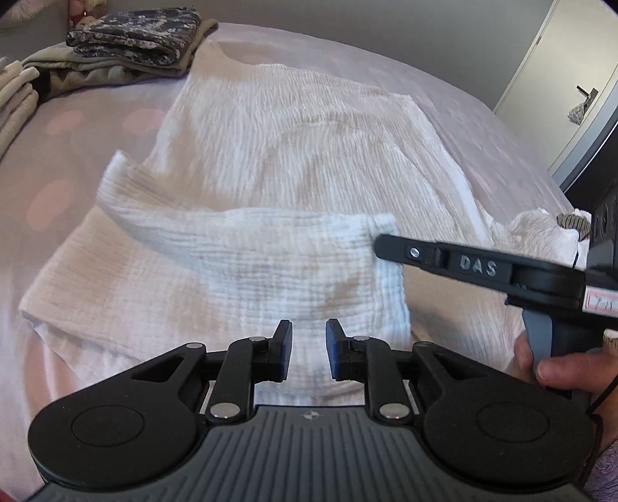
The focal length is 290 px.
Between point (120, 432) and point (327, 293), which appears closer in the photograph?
point (120, 432)

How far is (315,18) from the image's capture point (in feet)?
4.345

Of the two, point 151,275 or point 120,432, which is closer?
point 120,432

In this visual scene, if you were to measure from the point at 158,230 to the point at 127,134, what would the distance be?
0.673 ft

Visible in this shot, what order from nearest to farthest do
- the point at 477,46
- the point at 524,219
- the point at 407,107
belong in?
the point at 524,219, the point at 407,107, the point at 477,46

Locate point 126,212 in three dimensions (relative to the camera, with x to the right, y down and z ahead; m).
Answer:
(-0.147, -0.037, 0.195)

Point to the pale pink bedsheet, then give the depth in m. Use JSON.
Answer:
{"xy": [97, 116], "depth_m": 0.300}

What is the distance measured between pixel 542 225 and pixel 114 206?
27.15 inches

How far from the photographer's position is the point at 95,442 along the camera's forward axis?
3.9 cm

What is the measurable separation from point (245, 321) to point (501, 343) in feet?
0.888

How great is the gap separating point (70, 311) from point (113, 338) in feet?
0.134

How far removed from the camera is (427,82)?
2.864ft

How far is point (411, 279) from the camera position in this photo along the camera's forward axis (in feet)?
0.906

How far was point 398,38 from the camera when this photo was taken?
1.438m

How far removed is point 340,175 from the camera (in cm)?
34.0

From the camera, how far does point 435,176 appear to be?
0.419m

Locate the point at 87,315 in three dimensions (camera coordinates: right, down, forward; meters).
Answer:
(-0.162, 0.042, 0.161)

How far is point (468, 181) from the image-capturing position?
16.51 inches
